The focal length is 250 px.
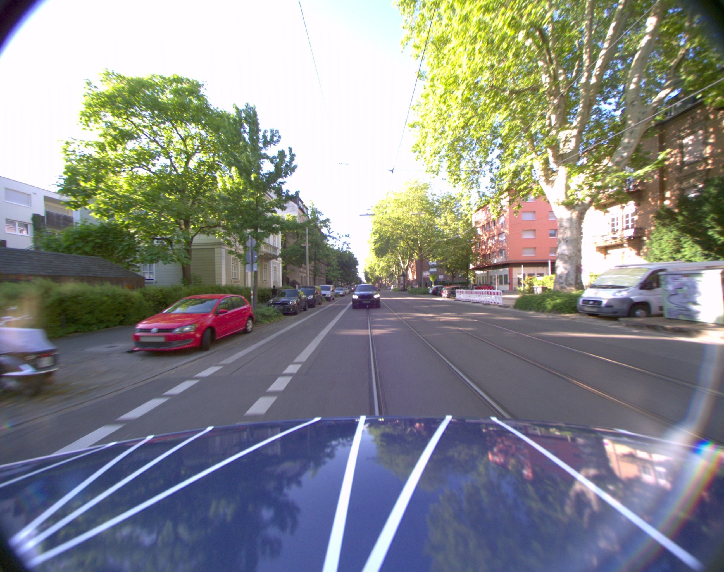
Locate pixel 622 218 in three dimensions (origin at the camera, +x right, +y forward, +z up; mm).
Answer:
(22349, 21917, 6027)

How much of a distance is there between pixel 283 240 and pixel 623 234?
38393mm

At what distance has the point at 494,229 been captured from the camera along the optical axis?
44.0 metres

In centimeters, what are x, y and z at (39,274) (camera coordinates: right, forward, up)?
(-1088, 853, 49)

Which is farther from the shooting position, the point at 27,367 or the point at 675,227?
the point at 675,227

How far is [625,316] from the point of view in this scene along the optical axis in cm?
949

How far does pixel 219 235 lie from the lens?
1598 cm

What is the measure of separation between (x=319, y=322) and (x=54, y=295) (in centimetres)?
863

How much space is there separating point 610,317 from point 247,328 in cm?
1358

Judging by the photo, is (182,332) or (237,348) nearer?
(182,332)

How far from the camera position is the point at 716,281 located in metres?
6.82

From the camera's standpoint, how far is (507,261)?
132ft

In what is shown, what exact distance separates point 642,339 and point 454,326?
5.34 metres

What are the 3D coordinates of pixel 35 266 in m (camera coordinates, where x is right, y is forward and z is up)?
(-11.20, 8.68, 0.76)

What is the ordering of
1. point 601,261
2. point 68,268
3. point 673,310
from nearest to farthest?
point 673,310 → point 68,268 → point 601,261

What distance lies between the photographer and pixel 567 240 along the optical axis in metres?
13.6

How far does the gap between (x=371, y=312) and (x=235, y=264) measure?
1298 centimetres

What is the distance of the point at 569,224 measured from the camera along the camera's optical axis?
13.6m

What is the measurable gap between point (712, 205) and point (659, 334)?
495 inches

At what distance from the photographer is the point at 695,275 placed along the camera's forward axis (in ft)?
25.9

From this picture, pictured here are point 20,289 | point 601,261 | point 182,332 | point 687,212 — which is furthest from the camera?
point 601,261

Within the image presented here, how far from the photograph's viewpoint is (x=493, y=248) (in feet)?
145

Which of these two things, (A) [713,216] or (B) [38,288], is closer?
(B) [38,288]
